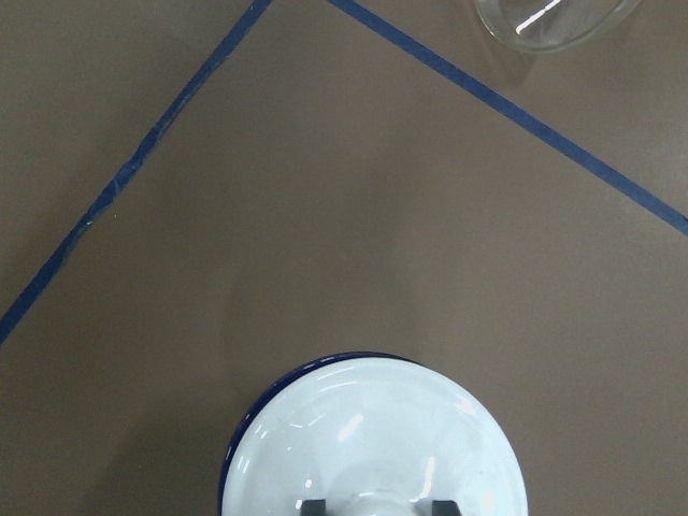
What's the z-distance of the surface at (668, 304) from the camera?
A. 17 cm B. 30 cm C. 10 cm D. 6 cm
B.
Is it more than 19 cm from the camera to the surface at (590, 343)?
A. No B. Yes
B.
How far into the scene is the surface at (281, 370), counting from the camera?
A. 13 cm B. 20 cm C. 29 cm
C.
Check: the surface at (488, 201) nearer than 50 cm to camera?
A. Yes B. No
A.
Range to the surface at (161, 85)?
A. 32 cm B. 20 cm
A.
Is the surface at (91, 110) less than 16 cm out from the lens?
A. No B. Yes
A.
What distance is the surface at (57, 137) from the camera at?
A. 31 cm B. 15 cm C. 66 cm
A.
Between the surface at (91, 110) and the surface at (668, 304), how far is it?
A. 37 cm B. 20 cm
A.
